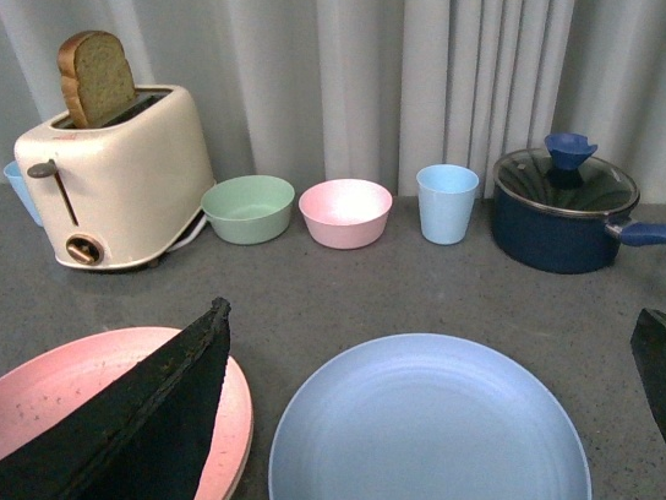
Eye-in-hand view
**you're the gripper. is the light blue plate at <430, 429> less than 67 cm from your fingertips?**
Yes

